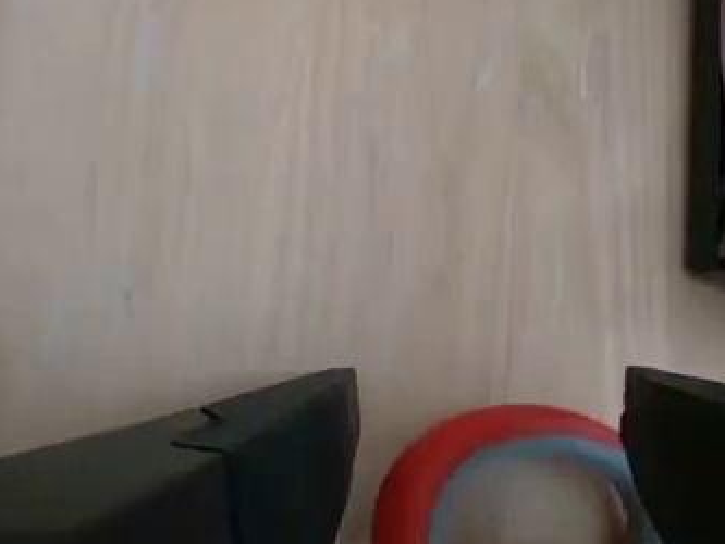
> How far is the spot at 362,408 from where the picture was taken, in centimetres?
10.3 centimetres
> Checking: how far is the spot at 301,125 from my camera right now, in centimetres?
10.1 centimetres
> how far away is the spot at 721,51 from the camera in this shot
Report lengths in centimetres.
15.2 centimetres
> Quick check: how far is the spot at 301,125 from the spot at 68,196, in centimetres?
3.2 centimetres
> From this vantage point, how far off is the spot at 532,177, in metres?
0.123 metres
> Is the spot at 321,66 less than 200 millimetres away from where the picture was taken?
yes
